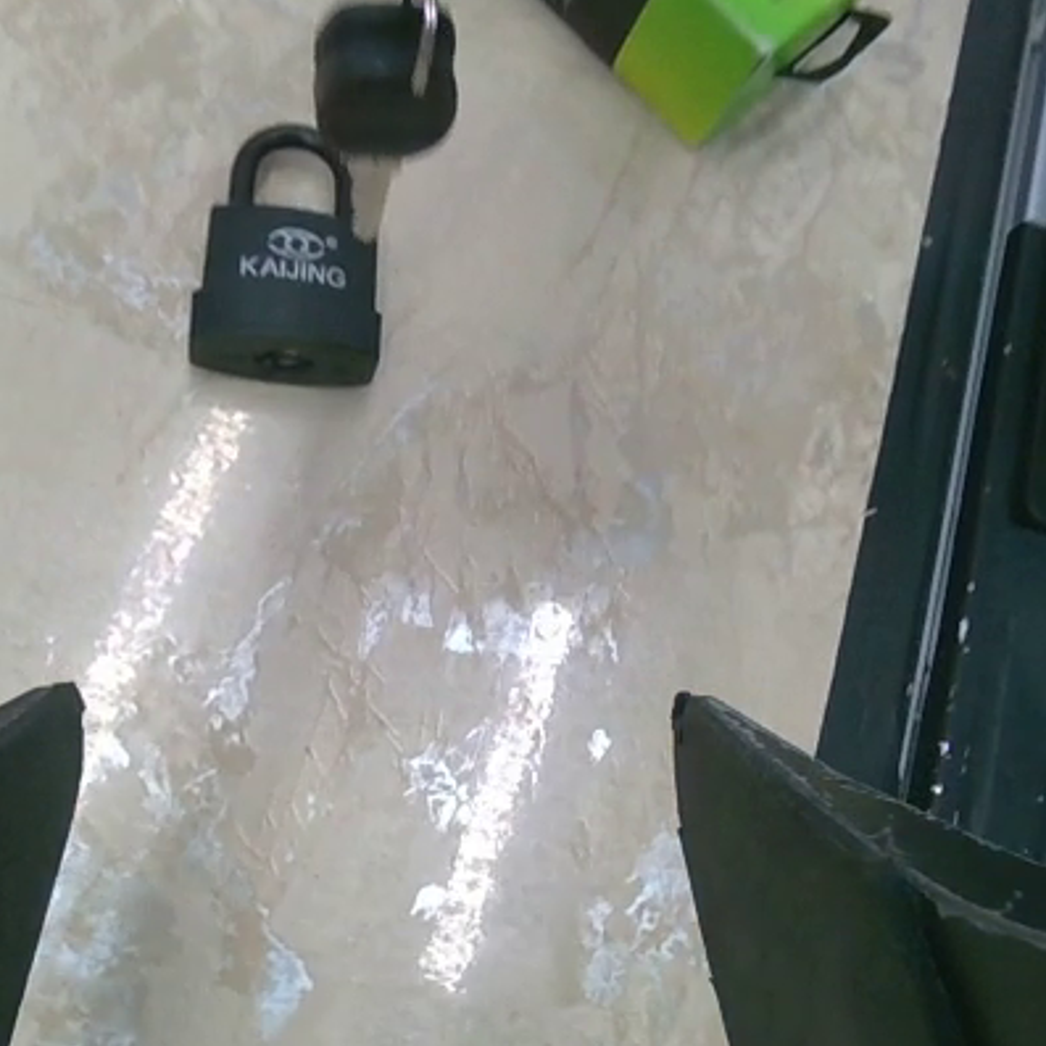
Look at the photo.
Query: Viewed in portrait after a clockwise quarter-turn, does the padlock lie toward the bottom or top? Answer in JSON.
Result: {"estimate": "top"}
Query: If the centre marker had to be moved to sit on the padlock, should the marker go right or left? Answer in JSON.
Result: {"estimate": "left"}
